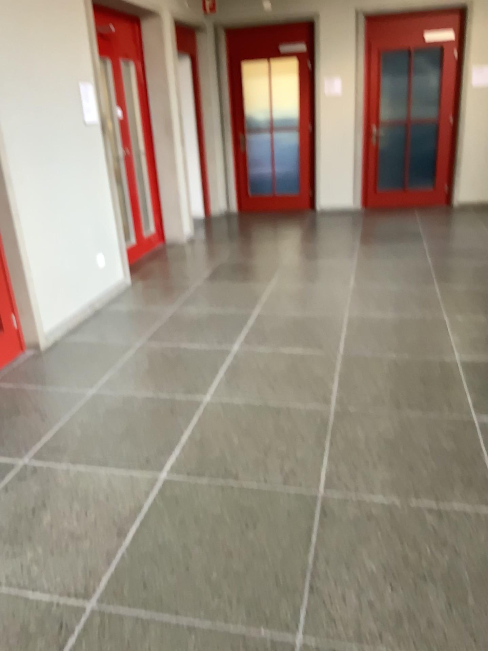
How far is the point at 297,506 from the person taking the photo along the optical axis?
2201mm

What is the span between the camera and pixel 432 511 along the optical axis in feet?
7.01

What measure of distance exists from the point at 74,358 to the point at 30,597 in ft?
6.53

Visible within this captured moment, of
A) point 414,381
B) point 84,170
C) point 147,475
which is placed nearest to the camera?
point 147,475

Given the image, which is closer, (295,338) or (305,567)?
(305,567)

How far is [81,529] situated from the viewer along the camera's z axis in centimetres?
214

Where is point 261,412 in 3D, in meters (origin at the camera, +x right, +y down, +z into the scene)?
(0.09, 0.47, 2.89)

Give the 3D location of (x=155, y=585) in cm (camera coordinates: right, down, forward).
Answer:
(-31, 89, 187)

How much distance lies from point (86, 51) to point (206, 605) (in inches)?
158

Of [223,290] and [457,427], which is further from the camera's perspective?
[223,290]

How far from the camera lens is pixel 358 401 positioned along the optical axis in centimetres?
294

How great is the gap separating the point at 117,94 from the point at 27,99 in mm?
1555

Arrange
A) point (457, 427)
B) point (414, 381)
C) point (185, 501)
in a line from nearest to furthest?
point (185, 501), point (457, 427), point (414, 381)

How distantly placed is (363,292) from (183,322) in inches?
59.8

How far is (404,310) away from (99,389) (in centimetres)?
230

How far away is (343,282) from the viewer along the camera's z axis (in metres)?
4.80

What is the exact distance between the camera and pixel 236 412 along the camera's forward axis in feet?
9.52

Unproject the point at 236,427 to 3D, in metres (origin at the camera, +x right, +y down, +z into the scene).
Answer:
(-0.04, 0.52, 2.76)

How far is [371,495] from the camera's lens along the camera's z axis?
2.24 meters

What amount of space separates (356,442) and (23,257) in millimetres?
2414

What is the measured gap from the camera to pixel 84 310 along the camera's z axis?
14.4 ft

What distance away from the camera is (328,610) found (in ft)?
5.74

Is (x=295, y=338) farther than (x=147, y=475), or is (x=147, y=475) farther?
(x=295, y=338)
